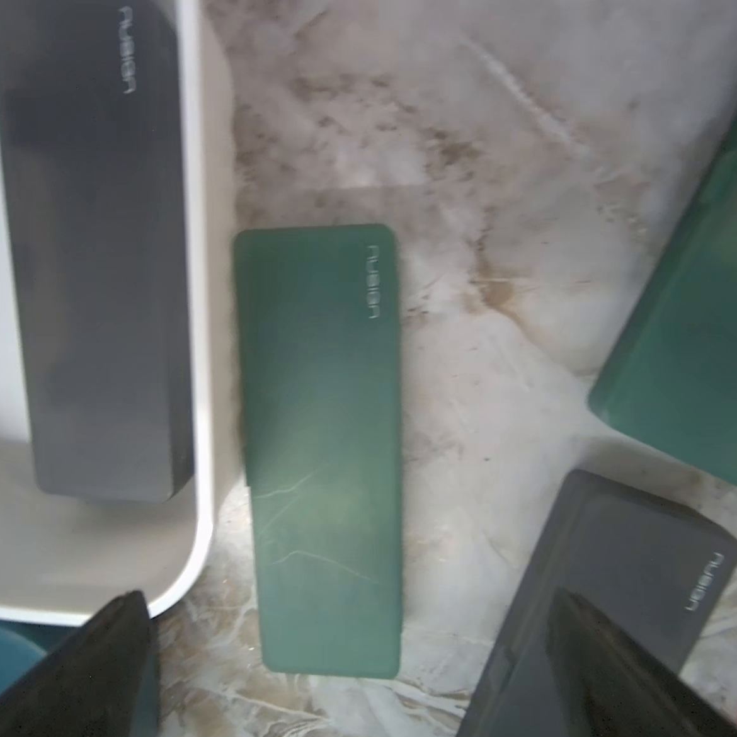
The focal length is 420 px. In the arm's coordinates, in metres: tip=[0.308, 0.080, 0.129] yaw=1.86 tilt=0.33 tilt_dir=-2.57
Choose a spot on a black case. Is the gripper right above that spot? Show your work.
Black case: at (624, 568)
Spot straight below the gripper: (372, 467)
Offset right in the picture: about 0.110 m
Offset up in the picture: about -0.039 m
Picture right, in the arm's axes = (cos(yaw), sin(yaw)) = (cos(1.86), sin(1.86)) = (-0.285, 0.958)
Picture up, in the arm's axes = (-sin(yaw), cos(yaw)) = (-0.958, -0.285)
Move = offset right * picture right + offset up * picture up = 0.110 * (-0.285, 0.958) + (-0.039) * (-0.958, -0.285) = (0.006, 0.116) m
Target = tip + move = (0.308, 0.080) + (0.006, 0.116) = (0.314, 0.196) m
Distance to move = sqrt(0.006^2 + 0.116^2) = 0.116 m
Lined up (within 0.02 m)? 0.116 >= 0.02, so no
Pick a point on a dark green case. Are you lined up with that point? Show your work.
Dark green case: at (319, 445)
Spot straight below the gripper: (372, 467)
Offset right in the picture: about -0.023 m
Offset up in the picture: about 0.009 m
Picture right, in the arm's axes = (cos(yaw), sin(yaw)) = (cos(1.86), sin(1.86)) = (-0.285, 0.958)
Picture up, in the arm's axes = (-sin(yaw), cos(yaw)) = (-0.958, -0.285)
Move = offset right * picture right + offset up * picture up = -0.023 * (-0.285, 0.958) + 0.009 * (-0.958, -0.285) = (-0.002, -0.025) m
Target = tip + move = (0.308, 0.080) + (-0.002, -0.025) = (0.306, 0.055) m
Distance to move = sqrt((-0.002)^2 + (-0.025)^2) = 0.025 m
Lined up (within 0.02 m)? 0.025 >= 0.02, so no
